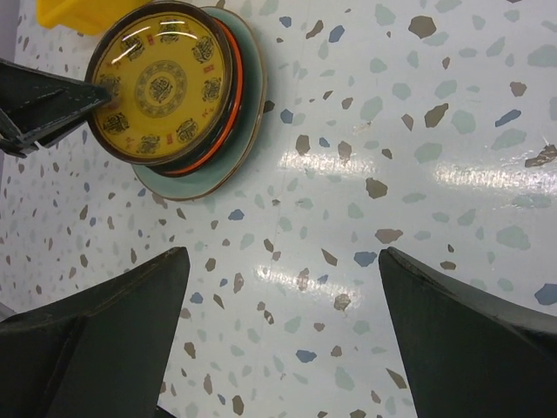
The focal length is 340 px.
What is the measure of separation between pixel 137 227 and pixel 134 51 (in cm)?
19.9

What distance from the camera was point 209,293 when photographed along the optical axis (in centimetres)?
35.6

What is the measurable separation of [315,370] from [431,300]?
22.7 cm

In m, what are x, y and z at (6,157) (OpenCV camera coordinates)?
(-0.500, -0.102, 0.606)

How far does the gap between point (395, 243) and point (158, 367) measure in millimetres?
198

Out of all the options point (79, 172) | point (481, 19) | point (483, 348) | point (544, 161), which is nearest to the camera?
point (483, 348)

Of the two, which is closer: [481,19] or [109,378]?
[109,378]

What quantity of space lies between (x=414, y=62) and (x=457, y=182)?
9.8 cm

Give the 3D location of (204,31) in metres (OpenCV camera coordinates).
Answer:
(-0.072, -0.162, 0.301)

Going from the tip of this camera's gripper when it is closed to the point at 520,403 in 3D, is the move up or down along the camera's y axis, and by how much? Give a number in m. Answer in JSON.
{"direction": "down", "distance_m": 0.018}

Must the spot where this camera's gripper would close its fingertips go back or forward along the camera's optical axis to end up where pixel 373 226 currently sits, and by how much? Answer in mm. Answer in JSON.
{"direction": "forward", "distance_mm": 123}

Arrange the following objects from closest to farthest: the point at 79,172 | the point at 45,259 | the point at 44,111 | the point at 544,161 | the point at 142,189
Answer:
the point at 544,161 < the point at 44,111 < the point at 142,189 < the point at 79,172 < the point at 45,259

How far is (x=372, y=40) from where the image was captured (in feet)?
0.910

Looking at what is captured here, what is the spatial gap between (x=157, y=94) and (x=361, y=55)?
0.612 ft

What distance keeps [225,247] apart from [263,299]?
6.5 centimetres

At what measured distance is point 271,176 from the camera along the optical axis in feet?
1.058

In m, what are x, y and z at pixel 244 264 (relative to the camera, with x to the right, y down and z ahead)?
(-0.039, 0.049, 0.335)

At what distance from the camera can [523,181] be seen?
0.224m

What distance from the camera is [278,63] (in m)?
0.322

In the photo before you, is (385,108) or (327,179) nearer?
(385,108)

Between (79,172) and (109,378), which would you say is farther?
(79,172)

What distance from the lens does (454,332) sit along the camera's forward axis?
83 millimetres

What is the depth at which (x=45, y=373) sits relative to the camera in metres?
0.062

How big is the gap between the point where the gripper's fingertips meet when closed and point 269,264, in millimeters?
174

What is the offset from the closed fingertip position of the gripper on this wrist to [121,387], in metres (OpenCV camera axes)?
(-0.042, 0.028, -0.059)

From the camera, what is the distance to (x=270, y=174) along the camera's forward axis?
0.323 meters

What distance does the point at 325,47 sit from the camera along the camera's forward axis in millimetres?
298
